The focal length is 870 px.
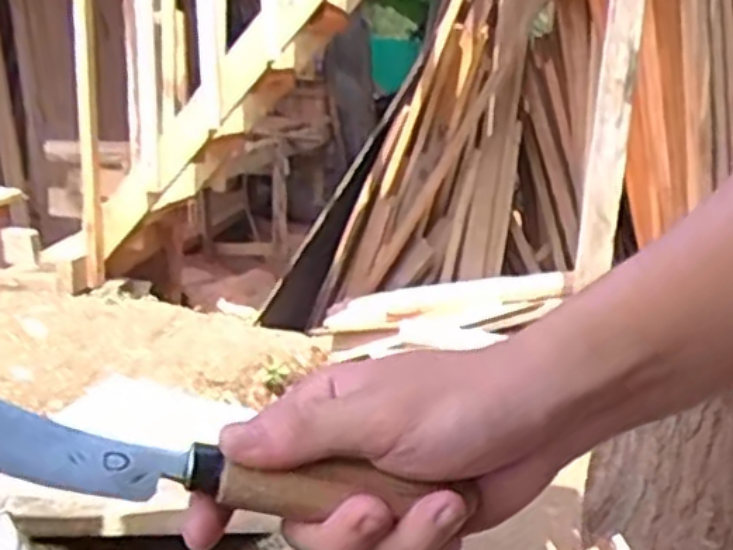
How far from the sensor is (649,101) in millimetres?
2559

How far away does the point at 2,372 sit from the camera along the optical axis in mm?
2213

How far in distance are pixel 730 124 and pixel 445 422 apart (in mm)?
2664

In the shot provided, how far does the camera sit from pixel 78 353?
95.03 inches

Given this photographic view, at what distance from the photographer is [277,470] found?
0.917 feet

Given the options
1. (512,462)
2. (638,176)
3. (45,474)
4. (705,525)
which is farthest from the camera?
(638,176)

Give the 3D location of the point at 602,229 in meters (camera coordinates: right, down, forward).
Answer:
(0.675, -0.128, 2.479)

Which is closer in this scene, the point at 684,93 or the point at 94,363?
the point at 94,363

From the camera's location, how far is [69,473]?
10.61 inches

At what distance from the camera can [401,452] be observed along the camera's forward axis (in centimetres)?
28.2

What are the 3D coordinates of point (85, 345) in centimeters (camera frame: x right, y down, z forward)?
(-78.3, 19.7, 245.9)

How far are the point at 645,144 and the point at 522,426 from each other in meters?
2.405

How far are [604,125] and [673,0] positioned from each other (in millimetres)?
422

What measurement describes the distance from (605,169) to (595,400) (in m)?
2.280

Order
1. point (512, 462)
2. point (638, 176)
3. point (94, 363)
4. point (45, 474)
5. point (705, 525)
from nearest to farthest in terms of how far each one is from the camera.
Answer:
point (45, 474)
point (512, 462)
point (705, 525)
point (94, 363)
point (638, 176)

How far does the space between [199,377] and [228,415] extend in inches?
6.23

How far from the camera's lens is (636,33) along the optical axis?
2435 mm

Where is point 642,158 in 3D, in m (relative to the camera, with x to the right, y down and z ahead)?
(0.818, -0.345, 2.579)

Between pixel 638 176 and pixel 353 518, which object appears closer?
pixel 353 518

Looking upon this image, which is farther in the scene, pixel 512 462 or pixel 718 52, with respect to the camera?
pixel 718 52

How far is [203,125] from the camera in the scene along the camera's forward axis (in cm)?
285.3

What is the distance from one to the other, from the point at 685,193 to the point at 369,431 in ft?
8.646

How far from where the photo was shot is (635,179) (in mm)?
2532
